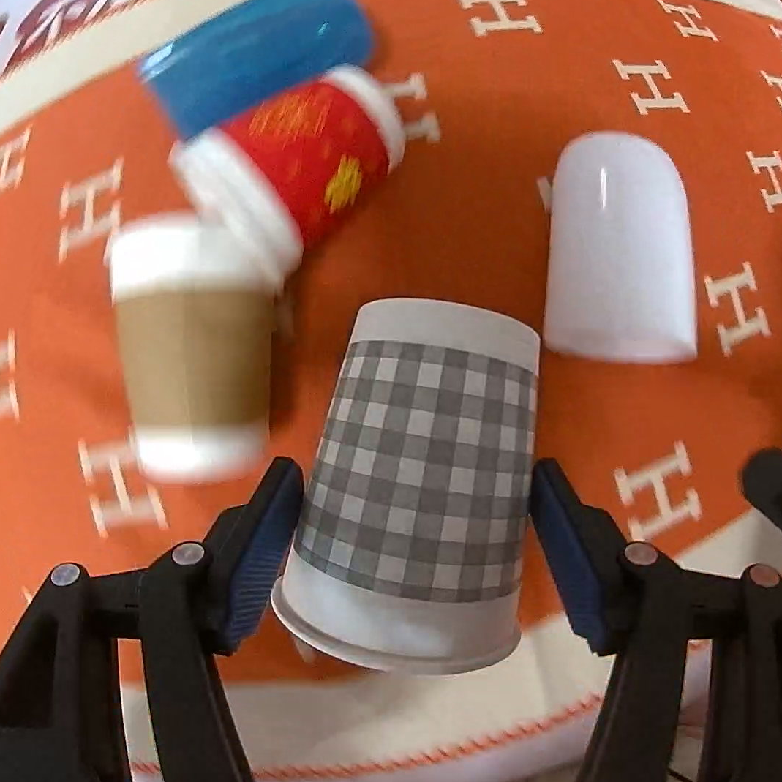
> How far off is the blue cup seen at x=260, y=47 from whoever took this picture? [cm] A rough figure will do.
15 cm
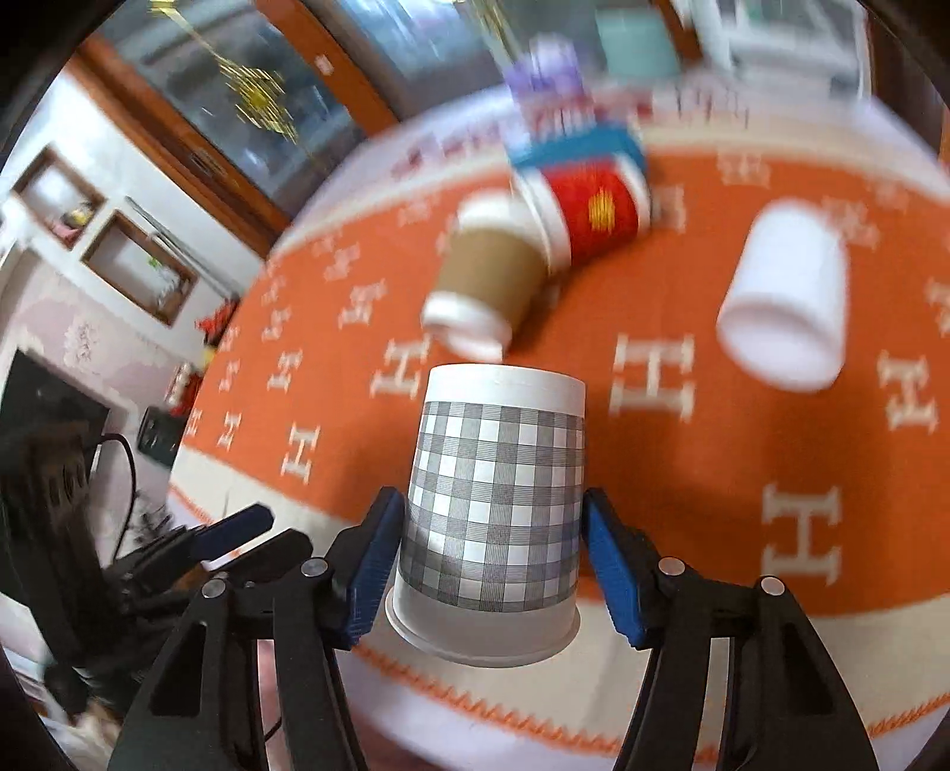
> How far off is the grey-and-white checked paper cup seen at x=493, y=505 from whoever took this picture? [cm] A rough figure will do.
8 cm
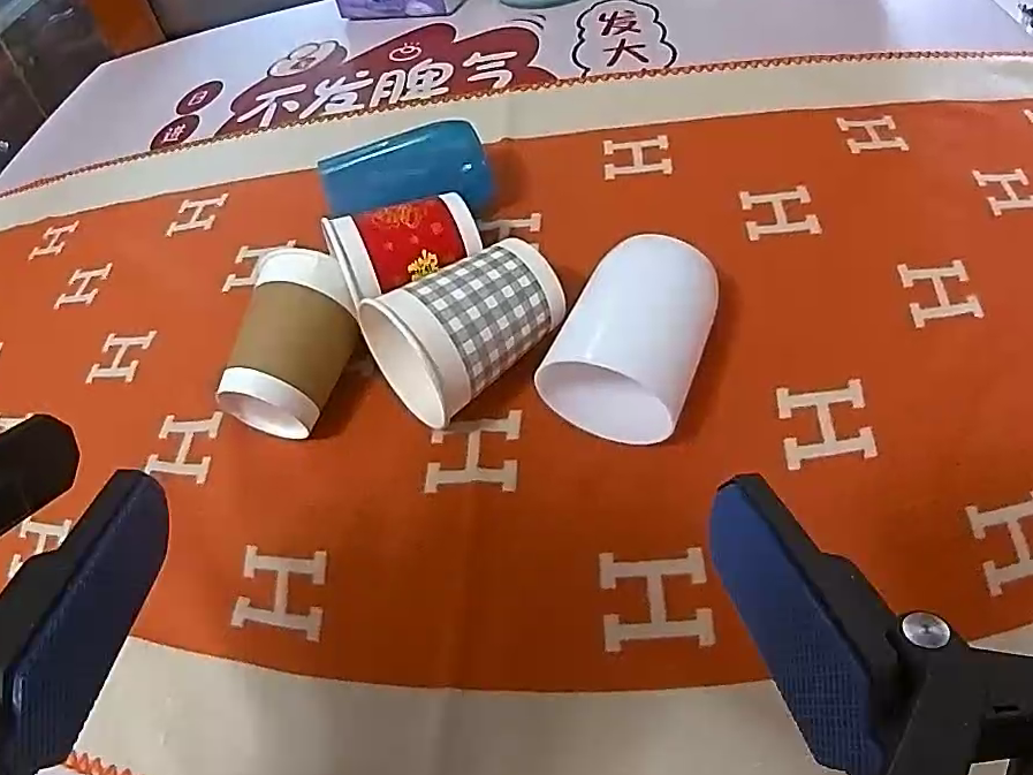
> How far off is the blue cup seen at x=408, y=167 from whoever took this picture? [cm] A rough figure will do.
43 cm
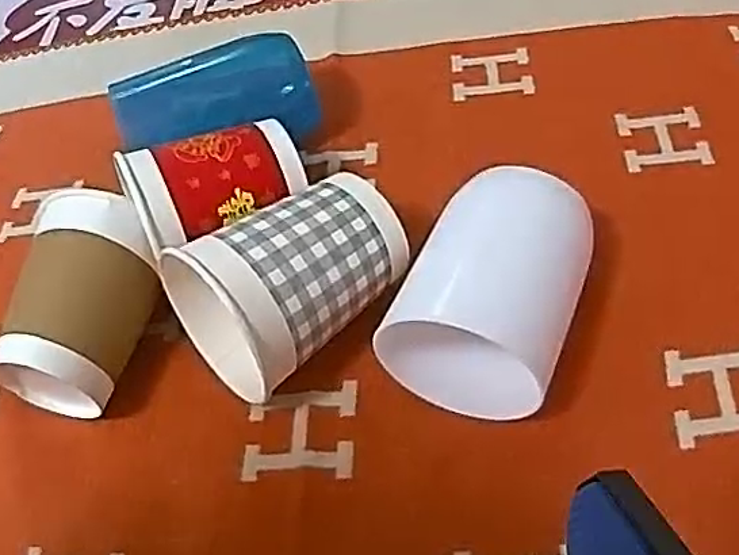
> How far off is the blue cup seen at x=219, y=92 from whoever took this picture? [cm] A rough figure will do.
42 cm
